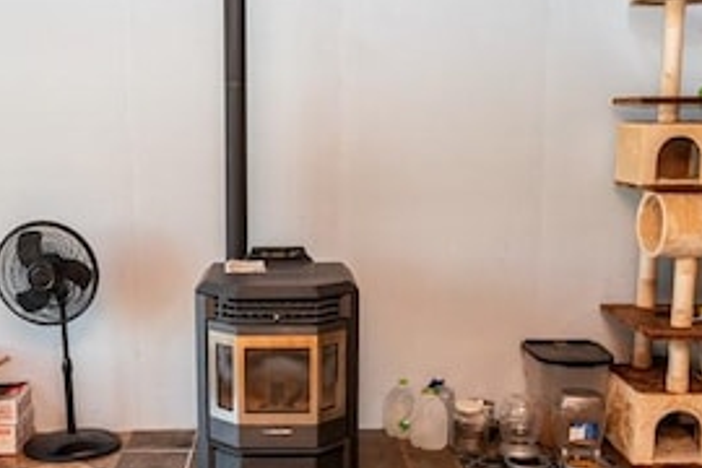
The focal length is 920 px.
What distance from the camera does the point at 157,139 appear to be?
3872mm

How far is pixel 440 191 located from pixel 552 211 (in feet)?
1.62

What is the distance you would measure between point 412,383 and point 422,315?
30 cm

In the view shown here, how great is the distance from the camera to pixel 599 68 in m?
4.04

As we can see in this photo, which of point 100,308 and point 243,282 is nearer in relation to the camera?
point 243,282

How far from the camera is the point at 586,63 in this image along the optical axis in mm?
4027

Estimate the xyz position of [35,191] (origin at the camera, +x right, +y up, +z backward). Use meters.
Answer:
(-1.35, 0.18, -3.84)

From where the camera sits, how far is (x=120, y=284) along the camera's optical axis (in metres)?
3.91

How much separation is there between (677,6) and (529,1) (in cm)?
59

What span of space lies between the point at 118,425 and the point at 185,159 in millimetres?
1200

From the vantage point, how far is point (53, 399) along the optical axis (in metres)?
3.93

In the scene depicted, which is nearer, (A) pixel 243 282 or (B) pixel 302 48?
(A) pixel 243 282

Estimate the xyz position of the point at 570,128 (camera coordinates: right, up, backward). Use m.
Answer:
(0.92, 0.44, -4.04)

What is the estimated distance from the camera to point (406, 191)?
4.00 metres

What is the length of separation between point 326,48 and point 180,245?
1035 millimetres

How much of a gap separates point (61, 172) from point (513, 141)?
75.8 inches

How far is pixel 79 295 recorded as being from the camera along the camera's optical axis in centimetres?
360

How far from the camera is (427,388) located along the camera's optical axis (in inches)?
156

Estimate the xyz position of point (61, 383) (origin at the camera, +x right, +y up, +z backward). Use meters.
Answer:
(-1.28, -0.66, -3.92)

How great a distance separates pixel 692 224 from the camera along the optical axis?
355 centimetres

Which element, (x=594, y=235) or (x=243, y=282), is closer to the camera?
(x=243, y=282)
